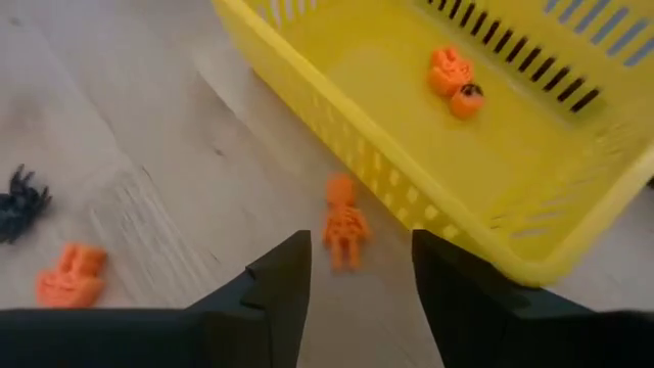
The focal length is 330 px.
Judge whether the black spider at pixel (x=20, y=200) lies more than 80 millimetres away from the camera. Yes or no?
Yes.
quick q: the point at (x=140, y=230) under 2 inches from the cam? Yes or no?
No.
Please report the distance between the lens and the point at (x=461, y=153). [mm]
About 141 millimetres.
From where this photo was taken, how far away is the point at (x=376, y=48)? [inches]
Its depth is about 6 inches.
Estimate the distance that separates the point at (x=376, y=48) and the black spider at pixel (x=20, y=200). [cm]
Around 17 centimetres, point to point.
